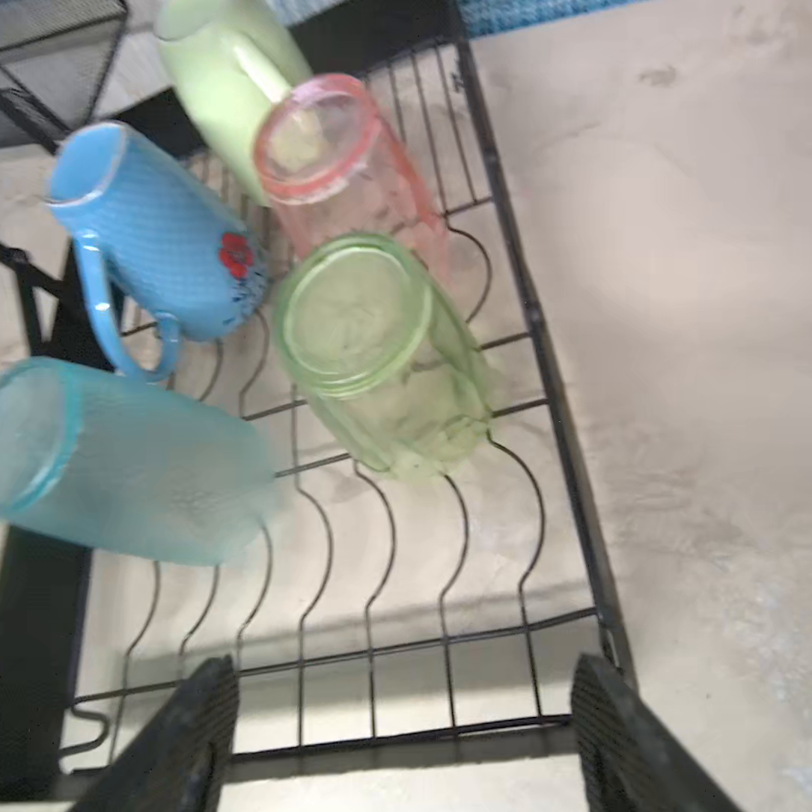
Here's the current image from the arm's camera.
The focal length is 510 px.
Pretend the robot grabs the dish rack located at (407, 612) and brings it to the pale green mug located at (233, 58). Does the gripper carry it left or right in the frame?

Left

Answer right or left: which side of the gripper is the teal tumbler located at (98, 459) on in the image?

Left

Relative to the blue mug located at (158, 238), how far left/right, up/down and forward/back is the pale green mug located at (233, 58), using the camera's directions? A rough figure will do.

Right by 0.04 m, up by 0.09 m, forward by 0.01 m

